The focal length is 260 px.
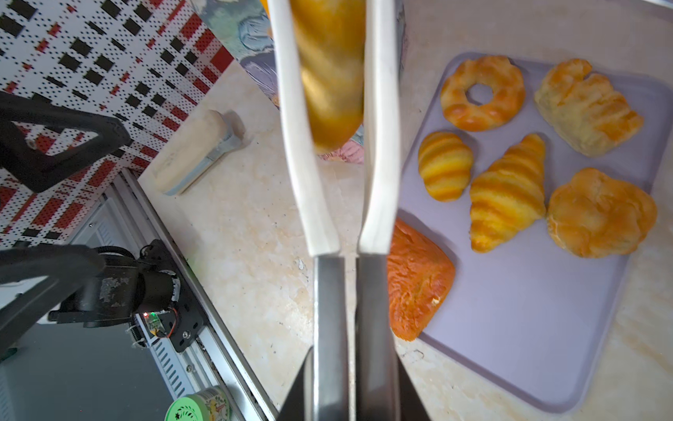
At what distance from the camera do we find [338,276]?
0.202ft

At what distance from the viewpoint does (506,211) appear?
0.948ft

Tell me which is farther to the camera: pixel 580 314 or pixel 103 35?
pixel 103 35

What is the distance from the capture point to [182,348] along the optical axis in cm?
43.7

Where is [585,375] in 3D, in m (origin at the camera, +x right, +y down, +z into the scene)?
(0.260, 0.161, 0.260)

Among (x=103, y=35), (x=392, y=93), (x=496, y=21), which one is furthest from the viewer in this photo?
(x=103, y=35)

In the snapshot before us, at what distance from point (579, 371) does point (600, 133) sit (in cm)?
24.1

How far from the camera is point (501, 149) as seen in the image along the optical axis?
0.344 m

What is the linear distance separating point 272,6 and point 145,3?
0.601 meters

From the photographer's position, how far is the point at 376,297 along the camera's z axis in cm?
6.1

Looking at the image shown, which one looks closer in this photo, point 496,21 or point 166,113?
point 496,21

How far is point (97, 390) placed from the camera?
0.491 metres

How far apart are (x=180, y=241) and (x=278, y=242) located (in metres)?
0.214

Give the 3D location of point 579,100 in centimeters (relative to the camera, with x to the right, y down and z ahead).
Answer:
(27.5, -11.6, 28.6)

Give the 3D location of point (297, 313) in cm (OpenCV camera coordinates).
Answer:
(-5.7, 14.5, 39.6)

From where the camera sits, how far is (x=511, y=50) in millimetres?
373

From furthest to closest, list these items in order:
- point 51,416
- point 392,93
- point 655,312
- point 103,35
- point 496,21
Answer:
point 51,416 → point 103,35 → point 496,21 → point 655,312 → point 392,93

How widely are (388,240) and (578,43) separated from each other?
1.559 ft

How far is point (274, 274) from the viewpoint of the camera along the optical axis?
424 mm

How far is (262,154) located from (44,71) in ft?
1.195

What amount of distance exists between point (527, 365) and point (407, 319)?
0.138m

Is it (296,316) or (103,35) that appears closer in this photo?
(296,316)

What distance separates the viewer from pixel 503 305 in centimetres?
30.5
